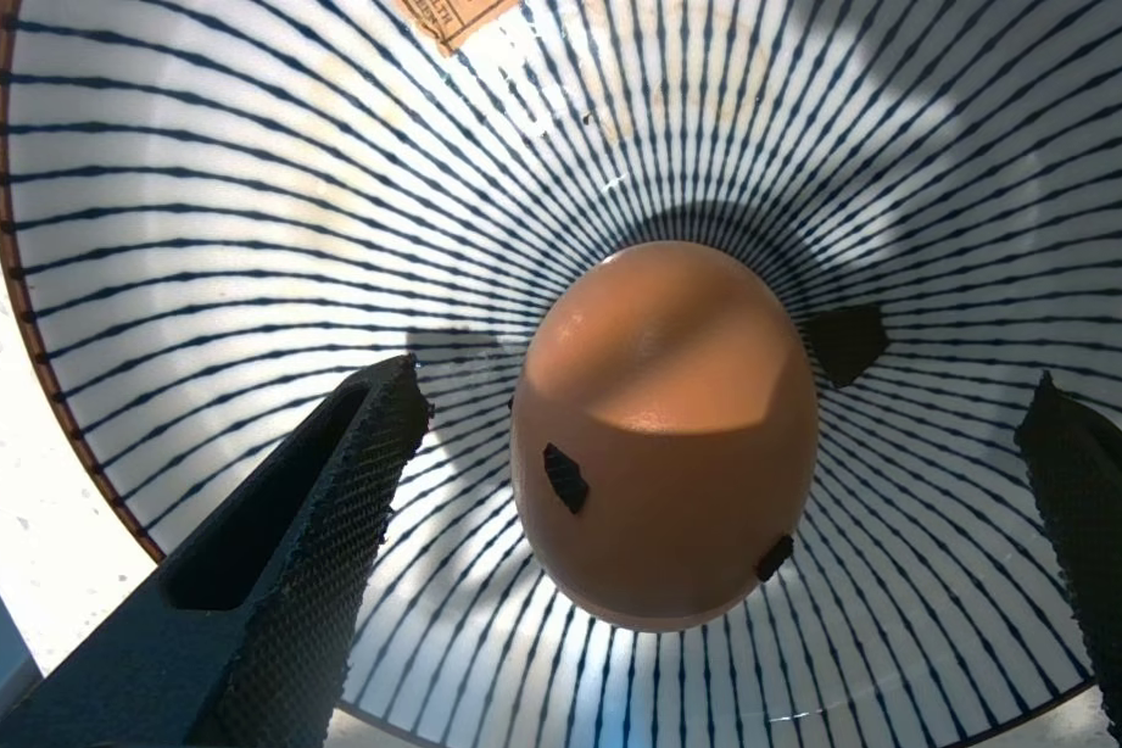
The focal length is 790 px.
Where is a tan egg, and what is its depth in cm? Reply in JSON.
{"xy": [663, 433], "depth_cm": 9.8}
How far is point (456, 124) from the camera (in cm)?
11.5
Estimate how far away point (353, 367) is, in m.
0.14
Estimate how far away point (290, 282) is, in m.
0.13
